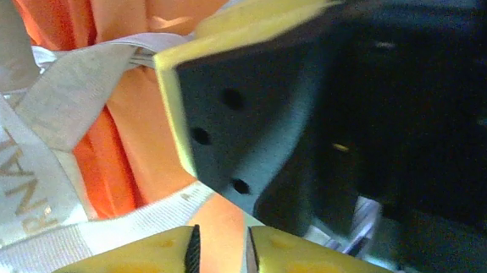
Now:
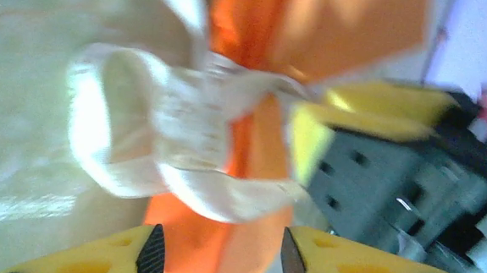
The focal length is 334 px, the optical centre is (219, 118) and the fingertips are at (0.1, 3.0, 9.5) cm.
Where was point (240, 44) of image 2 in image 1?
[48, 20]
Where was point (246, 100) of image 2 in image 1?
[94, 94]
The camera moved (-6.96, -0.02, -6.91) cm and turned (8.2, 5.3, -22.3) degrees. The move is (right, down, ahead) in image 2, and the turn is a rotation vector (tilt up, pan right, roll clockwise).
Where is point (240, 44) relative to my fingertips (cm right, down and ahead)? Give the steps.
Same point in image 1: (48, 20)
Lens distortion: small
With the camera's turn undone = (48, 20) rotated by (-8.2, -5.3, 22.3) degrees = (59, 3)
Parallax in x = 59 - 240 = -181 px
Pixels from centre = 59 - 219 = -160 px
Depth = (focal length * move right - pixels from centre * move ahead) / parallax = (334 * (-6.96) - (-160) * (-6.91)) / (-181) = (-2324.64 - 1105.6) / (-181) = -3430.24 / (-181) = 19.0 cm
Right of the camera = (x - centre x) * depth / focal length = (240 - 219) * 19.0 / 334 = 1.2 cm
Down from the camera = (y - centre y) * depth / focal length = (44 - 118) * 19.0 / 334 = -4.2 cm
Offset = (right, down, depth) - fingertips = (1.2, -4.2, 19.0) - (0.1, 3.0, 9.5) = (1.1, -7.2, 9.5) cm
Between the fingers? no
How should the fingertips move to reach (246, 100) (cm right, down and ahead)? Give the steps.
Same point in image 1: (94, 94)
Lens distortion: small
With the camera's turn undone = (94, 94) rotated by (-8.2, -5.3, 22.3) degrees = (70, 88)
Parallax in x = 70 - 246 = -176 px
Pixels from centre = 70 - 219 = -149 px
Depth = (focal length * move right - pixels from centre * move ahead) / parallax = (334 * (-6.96) - (-149) * (-6.91)) / (-176) = (-2324.64 - 1029.59) / (-176) = -3354.23 / (-176) = 19.1 cm
Right of the camera = (x - centre x) * depth / focal length = (246 - 219) * 19.1 / 334 = 1.5 cm
Down from the camera = (y - centre y) * depth / focal length = (100 - 118) * 19.1 / 334 = -1.0 cm
Offset = (right, down, depth) - fingertips = (1.5, -1.0, 19.1) - (0.1, 3.0, 9.5) = (1.4, -4.0, 9.6) cm
Between the fingers? no
